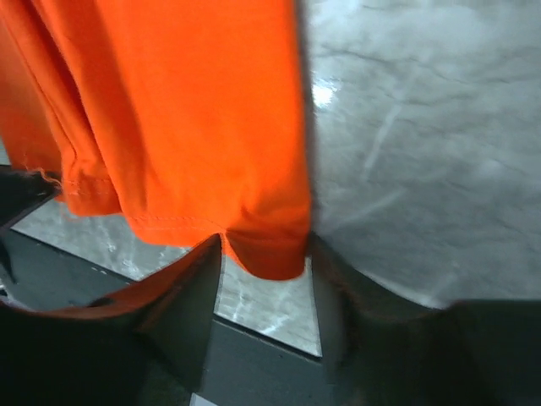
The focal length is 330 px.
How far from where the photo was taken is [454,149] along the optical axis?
0.105 m

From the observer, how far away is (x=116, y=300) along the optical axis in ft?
0.248

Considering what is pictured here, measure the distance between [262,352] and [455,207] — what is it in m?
0.156

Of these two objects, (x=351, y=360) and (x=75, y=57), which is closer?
(x=351, y=360)

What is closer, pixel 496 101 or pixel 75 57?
pixel 496 101

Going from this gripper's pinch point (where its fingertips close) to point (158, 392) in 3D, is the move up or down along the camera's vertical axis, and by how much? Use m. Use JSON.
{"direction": "down", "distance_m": 0.027}

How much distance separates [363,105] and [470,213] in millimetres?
52

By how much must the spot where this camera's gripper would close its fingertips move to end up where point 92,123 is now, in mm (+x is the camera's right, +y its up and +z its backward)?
(-79, 54, -1)

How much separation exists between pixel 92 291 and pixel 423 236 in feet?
0.933

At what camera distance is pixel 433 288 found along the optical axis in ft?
0.441

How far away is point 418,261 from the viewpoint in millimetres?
131

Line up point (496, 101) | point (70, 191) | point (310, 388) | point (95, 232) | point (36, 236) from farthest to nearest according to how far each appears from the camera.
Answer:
point (36, 236), point (95, 232), point (310, 388), point (70, 191), point (496, 101)

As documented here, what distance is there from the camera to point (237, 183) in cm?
14.0

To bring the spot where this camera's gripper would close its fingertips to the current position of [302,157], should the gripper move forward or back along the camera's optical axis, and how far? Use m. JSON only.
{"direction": "back", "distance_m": 0.024}

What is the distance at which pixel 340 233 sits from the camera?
0.466ft

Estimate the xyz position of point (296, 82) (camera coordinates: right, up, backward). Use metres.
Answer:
(0.007, 0.041, -0.114)

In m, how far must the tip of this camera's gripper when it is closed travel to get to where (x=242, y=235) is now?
0.011

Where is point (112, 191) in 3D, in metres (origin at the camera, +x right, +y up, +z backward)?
(-0.085, 0.005, -0.169)

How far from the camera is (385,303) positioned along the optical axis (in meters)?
0.073

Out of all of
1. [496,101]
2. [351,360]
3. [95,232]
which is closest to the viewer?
[351,360]

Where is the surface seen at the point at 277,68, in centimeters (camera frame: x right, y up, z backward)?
(0.0, 4.5, -11.3)

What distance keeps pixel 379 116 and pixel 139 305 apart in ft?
0.297

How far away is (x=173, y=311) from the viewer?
0.083 m

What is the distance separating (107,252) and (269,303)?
0.137 m

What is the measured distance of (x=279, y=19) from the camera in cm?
10.5

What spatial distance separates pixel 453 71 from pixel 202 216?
118mm

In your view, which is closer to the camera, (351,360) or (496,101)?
(351,360)
